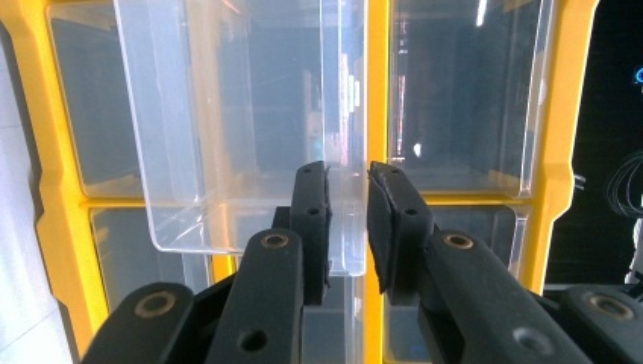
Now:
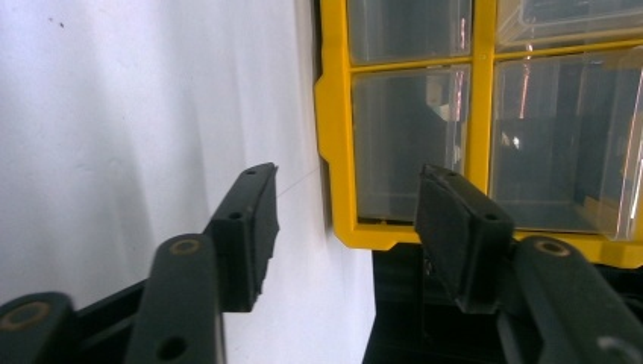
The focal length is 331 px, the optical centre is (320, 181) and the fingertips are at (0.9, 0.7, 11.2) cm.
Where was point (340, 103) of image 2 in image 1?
[71, 244]
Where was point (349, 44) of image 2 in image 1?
[80, 177]
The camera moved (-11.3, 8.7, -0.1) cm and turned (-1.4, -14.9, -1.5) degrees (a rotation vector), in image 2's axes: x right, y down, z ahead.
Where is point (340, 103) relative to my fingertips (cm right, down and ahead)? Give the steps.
Same point in image 1: (71, 244)
Lens distortion: small
With the camera's turn undone = (71, 244) rotated by (1.4, 14.9, 1.5) degrees = (185, 223)
Parallax in x = 185 - 340 = -155 px
Pixels from centre = 185 - 320 = -135 px
Depth = (focal length × move right - pixels from centre × move ahead) / parallax = (331 × (-11.3) - (-135) × (-0.1)) / (-155) = (-3740.3 - 13.5) / (-155) = -3753.8 / (-155) = 24.2 cm
Right of the camera = (x - centre x) × depth / focal length = (340 - 320) × 24.2 / 331 = 1.5 cm
Down from the camera = (y - centre y) × depth / focal length = (103 - 181) × 24.2 / 331 = -5.7 cm
From the fingertips = (right, down, depth) - fingertips = (1.5, -5.7, 24.2) - (0.9, 0.7, 11.2) = (0.6, -6.4, 13.0) cm
Would closing now pinch that exact spot? no
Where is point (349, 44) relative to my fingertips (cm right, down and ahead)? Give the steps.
Same point in image 1: (80, 177)
Lens distortion: small
With the camera's turn undone = (80, 177) rotated by (1.4, 14.9, 1.5) degrees = (193, 166)
Parallax in x = 193 - 349 = -156 px
Pixels from centre = 193 - 320 = -127 px
Depth = (focal length × move right - pixels from centre × move ahead) / parallax = (331 × (-11.3) - (-127) × (-0.1)) / (-156) = (-3740.3 - 12.7) / (-156) = -3753 / (-156) = 24.1 cm
Right of the camera = (x - centre x) × depth / focal length = (349 - 320) × 24.1 / 331 = 2.1 cm
Down from the camera = (y - centre y) × depth / focal length = (44 - 181) × 24.1 / 331 = -10.0 cm
From the fingertips = (right, down, depth) - fingertips = (2.1, -10.0, 24.1) - (0.9, 0.7, 11.2) = (1.2, -10.7, 12.9) cm
Would closing now pinch that exact spot? no
